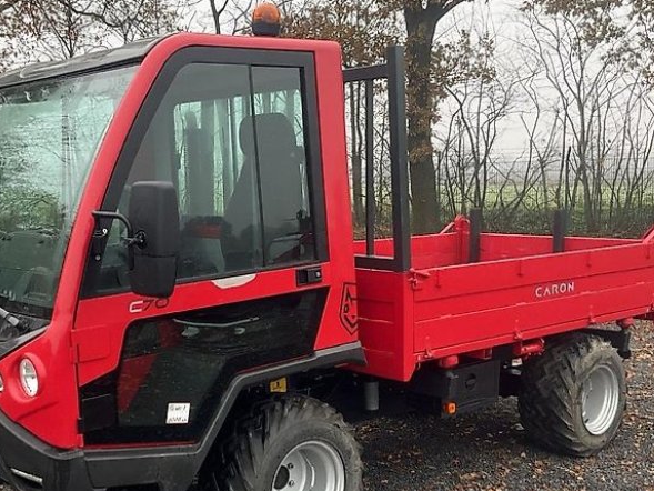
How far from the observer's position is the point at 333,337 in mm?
3615

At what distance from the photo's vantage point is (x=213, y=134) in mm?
3250

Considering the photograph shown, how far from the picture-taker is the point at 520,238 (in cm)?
624

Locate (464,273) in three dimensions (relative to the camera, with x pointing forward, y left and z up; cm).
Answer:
(407, -70, -14)

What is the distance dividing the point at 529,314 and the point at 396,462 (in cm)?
121

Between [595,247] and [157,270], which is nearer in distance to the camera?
[157,270]

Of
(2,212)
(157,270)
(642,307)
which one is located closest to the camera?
(157,270)

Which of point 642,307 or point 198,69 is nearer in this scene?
point 198,69

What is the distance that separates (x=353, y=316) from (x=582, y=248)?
3.02m

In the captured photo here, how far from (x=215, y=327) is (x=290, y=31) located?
31.0 ft

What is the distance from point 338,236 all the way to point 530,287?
1.41 meters

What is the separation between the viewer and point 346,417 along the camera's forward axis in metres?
4.20

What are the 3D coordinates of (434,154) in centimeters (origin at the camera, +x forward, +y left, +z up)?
(1452, -195, 165)

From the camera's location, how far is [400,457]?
4913mm

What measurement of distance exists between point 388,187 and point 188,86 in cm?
173

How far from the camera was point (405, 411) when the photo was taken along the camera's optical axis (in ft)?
14.7

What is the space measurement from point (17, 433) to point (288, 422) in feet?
3.86

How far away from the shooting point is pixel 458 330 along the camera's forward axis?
407cm

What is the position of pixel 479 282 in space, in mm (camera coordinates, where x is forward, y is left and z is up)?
(4165, -790, -194)

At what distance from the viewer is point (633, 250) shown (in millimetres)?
5142

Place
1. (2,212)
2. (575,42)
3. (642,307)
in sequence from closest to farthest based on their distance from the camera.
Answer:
(2,212) < (642,307) < (575,42)

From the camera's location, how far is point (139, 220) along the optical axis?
2.66 metres
